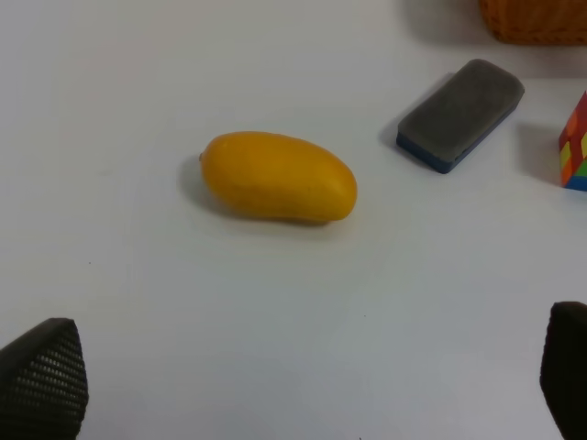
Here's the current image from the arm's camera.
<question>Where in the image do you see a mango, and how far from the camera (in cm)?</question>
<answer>[277, 177], 25.9cm</answer>
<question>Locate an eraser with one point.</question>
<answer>[460, 114]</answer>
